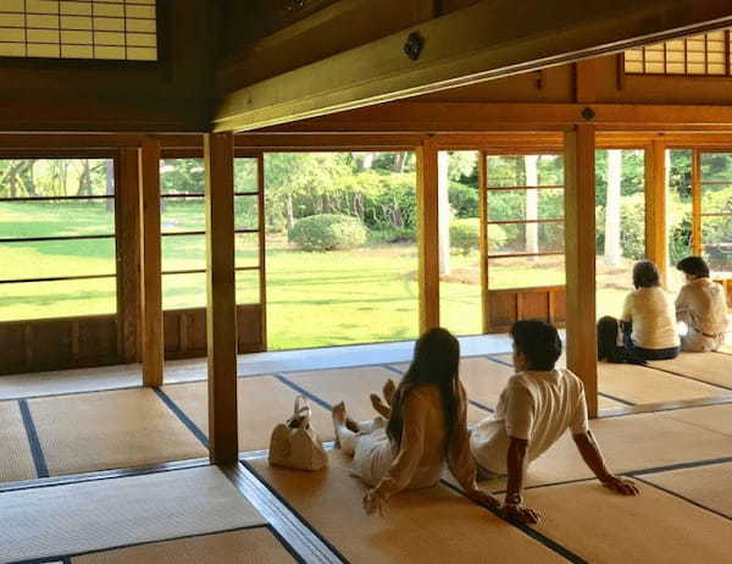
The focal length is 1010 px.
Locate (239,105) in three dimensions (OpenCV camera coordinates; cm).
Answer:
(-61, -86, 490)

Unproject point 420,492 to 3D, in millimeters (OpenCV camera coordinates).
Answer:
(256, 992, 4754)

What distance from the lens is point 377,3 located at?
3488 mm

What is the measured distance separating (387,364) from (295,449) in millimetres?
3225

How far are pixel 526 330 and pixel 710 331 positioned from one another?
4.57m

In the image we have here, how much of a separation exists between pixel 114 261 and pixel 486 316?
3.64 metres

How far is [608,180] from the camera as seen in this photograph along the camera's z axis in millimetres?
15680

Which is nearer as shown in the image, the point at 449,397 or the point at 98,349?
the point at 449,397

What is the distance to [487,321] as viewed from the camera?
10.0 meters

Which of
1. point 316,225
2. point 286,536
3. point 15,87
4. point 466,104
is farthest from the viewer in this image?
point 316,225

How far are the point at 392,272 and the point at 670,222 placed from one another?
17.6 ft

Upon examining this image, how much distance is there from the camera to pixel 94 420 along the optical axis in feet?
21.1

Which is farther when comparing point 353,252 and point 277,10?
point 353,252

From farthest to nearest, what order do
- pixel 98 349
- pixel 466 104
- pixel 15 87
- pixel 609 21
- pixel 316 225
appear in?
pixel 316 225 > pixel 98 349 > pixel 466 104 > pixel 15 87 > pixel 609 21

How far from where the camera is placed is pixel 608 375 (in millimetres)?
7672

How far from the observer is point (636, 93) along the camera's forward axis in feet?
22.8

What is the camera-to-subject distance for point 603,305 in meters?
13.8

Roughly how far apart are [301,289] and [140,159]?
28.6 feet

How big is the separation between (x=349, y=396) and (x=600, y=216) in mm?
9834

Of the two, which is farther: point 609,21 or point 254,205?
point 254,205

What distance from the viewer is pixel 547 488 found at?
477 cm

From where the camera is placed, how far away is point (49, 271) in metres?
9.13

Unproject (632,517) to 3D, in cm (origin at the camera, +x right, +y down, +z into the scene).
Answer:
(115, 102, 436)
